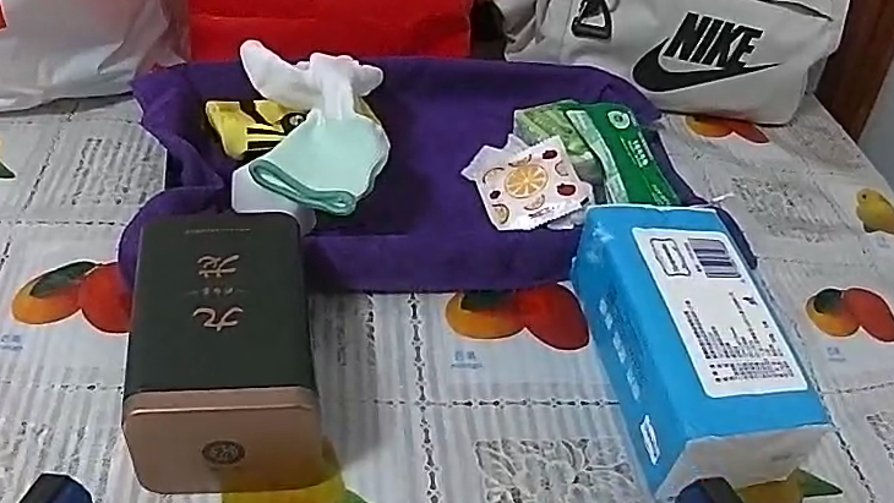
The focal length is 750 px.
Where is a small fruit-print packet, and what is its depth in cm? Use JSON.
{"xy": [524, 190], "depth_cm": 48.2}
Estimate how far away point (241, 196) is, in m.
0.440
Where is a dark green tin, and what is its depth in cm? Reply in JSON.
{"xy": [219, 349], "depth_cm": 30.5}
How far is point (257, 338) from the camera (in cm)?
31.2
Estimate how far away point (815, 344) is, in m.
0.426
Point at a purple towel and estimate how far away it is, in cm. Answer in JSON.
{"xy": [445, 209], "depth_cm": 48.0}
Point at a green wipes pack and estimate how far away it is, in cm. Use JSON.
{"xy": [623, 153], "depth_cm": 48.1}
